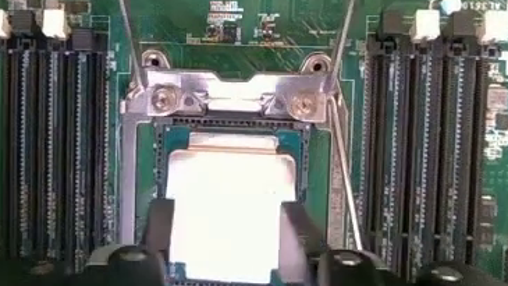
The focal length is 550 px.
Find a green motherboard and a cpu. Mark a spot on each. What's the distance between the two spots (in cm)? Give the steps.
Green motherboard: at (201, 17), depth ≈ 18.8 cm
Cpu: at (230, 201), depth ≈ 18.1 cm
Difference in the image plane ≈ 6.2 cm
Depth difference = 18.8 - 18.1 = 0.7 cm
Straight-line distance = √(difference in the image plane² + depth difference²) = √(6.2² + 0.7²) = 6.2 cm
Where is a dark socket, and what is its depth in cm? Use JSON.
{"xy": [160, 161], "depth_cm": 18.7}
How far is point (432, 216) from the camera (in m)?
0.179
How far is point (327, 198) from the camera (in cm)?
18.3
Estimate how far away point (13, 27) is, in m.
0.176
